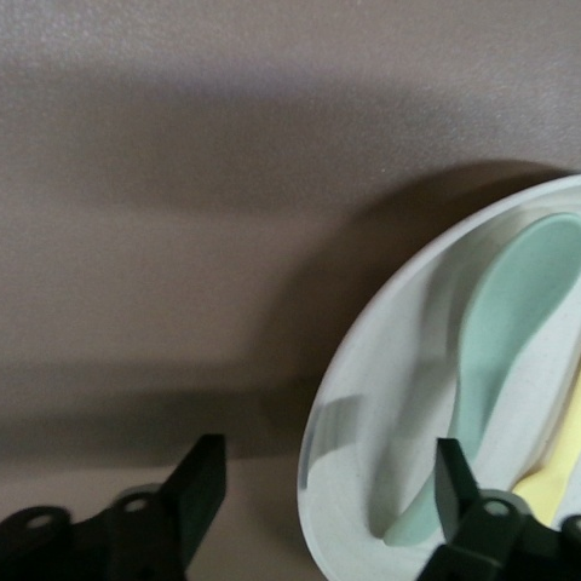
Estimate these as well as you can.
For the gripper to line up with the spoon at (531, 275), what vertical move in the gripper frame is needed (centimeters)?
The up/down move of the end effector in its own frame that lines it up with the spoon at (531, 275) is 6.9 centimeters up.
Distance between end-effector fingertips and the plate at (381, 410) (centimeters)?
Distance from the claw tips to the plate is estimated at 2.9 centimeters.
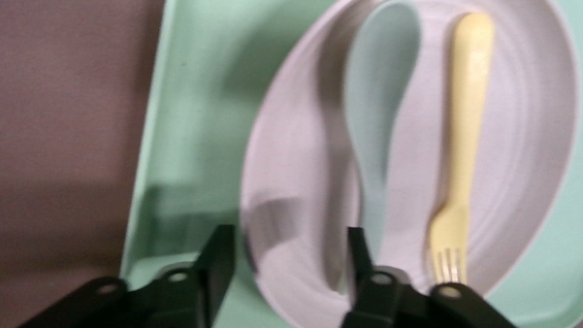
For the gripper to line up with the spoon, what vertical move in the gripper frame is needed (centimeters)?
The up/down move of the end effector in its own frame that lines it up with the spoon is 8.9 centimeters up.
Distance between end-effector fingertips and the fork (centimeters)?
Distance from the claw tips to the fork is estimated at 13.7 centimeters.
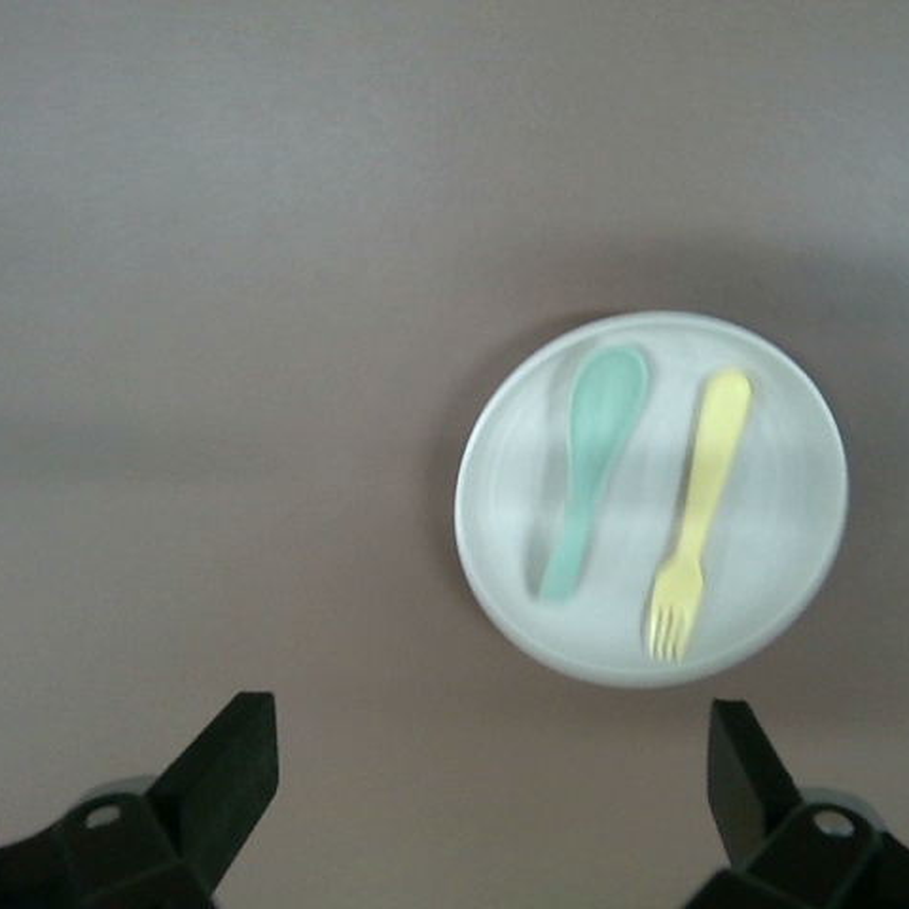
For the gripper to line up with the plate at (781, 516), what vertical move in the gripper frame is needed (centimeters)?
The up/down move of the end effector in its own frame that lines it up with the plate is 1.4 centimeters up.
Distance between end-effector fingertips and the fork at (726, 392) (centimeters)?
Distance from the claw tips to the fork is estimated at 25.0 centimeters.
